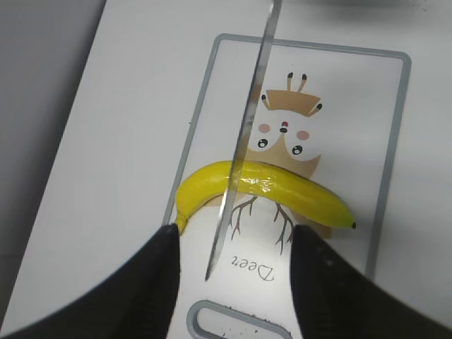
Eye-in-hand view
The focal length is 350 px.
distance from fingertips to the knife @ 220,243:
26.1 cm
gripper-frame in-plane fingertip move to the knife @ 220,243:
1.2 cm to the left, 14.4 cm down
